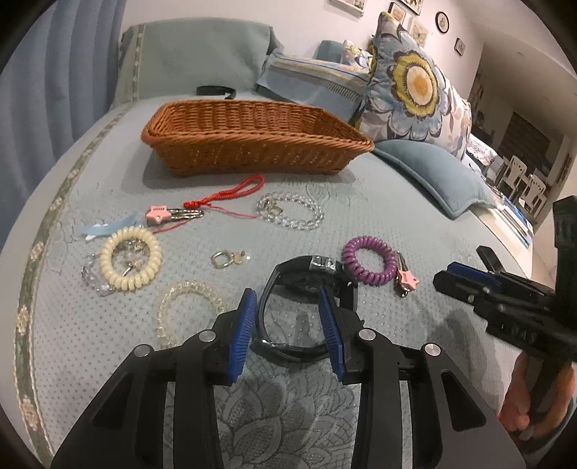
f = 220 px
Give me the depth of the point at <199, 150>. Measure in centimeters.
About 20.3cm.
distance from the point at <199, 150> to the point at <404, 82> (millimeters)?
About 491mm.
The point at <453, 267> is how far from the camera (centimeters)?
About 16.7cm.
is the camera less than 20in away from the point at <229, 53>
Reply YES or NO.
NO.
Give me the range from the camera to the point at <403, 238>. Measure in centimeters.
About 23.6cm.
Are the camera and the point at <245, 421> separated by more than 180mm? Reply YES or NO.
NO.
